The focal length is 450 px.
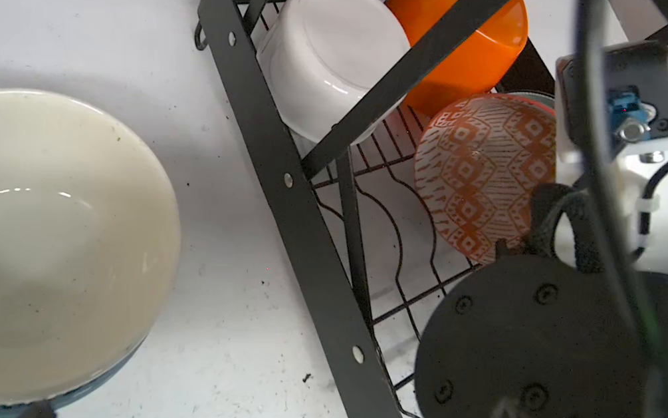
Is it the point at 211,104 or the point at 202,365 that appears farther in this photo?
the point at 211,104

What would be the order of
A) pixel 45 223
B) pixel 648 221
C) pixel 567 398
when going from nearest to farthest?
pixel 567 398 → pixel 648 221 → pixel 45 223

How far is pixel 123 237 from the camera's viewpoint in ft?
0.674

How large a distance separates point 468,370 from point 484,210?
208 mm

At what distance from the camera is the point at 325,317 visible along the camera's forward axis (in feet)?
0.905

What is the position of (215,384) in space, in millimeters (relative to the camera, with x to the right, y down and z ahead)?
(-70, 93, 261)

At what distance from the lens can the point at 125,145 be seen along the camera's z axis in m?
0.195

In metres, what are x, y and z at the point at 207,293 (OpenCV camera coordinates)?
(-0.079, 0.048, 0.273)

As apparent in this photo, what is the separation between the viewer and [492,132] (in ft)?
1.079

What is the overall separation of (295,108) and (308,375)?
15.8cm

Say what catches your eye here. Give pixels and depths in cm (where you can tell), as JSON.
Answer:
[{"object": "orange plastic bowl", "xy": [470, 66]}, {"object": "orange-red patterned bowl", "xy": [486, 175], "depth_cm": 33.3}, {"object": "white bowl", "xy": [334, 57], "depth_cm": 28.4}, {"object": "cream-lined bowl", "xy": [4, 237], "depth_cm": 19.4}]

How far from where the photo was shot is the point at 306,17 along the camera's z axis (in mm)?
283

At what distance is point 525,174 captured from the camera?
0.324m

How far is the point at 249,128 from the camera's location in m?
0.292

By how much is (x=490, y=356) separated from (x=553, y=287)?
25 millimetres

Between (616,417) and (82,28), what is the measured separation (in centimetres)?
33.3

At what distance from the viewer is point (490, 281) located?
153 mm

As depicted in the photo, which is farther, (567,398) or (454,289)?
(454,289)
